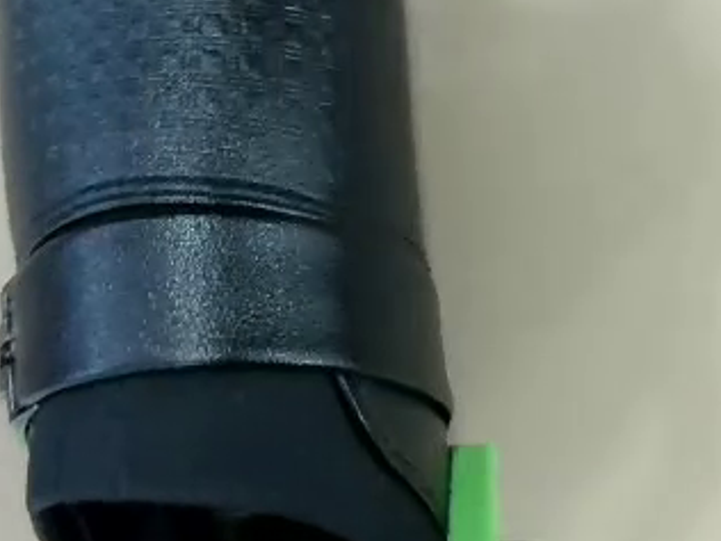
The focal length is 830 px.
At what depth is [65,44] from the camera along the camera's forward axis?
13.4 centimetres

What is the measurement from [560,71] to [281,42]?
0.246 feet

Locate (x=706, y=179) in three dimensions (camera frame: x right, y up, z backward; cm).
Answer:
(8.3, 2.2, -18.8)

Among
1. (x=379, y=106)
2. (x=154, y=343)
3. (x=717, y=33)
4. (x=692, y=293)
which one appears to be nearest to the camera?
(x=154, y=343)

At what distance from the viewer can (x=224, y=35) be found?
132mm

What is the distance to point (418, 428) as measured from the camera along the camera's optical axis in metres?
0.127

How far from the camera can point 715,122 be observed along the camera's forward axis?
0.599 feet

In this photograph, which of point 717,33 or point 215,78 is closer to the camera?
point 215,78

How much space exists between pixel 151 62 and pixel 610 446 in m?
0.156

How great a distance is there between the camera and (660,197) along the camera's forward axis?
19.0cm

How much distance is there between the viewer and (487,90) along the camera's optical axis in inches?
7.24

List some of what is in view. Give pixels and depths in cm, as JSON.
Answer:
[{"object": "shoe", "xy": [190, 49], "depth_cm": 13.1}]

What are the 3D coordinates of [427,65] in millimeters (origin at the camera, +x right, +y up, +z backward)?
(15, 46, -183)

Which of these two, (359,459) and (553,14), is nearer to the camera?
(359,459)

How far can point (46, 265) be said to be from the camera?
128mm

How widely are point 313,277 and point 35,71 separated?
65mm

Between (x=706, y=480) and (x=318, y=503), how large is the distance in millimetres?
153

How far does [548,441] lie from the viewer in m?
0.216
